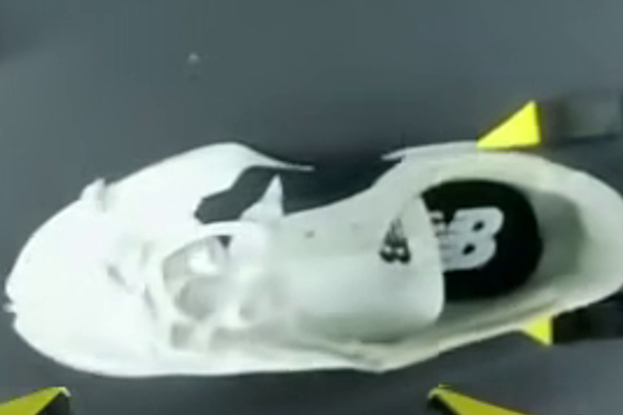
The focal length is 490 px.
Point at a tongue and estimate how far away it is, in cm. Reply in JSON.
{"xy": [362, 283], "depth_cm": 17.8}
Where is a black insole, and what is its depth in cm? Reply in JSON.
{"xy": [488, 229], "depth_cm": 22.0}
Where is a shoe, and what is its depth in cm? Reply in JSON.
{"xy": [229, 259], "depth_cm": 18.9}
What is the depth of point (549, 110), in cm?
20.1
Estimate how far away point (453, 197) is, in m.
0.220
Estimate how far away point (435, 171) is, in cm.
17.9
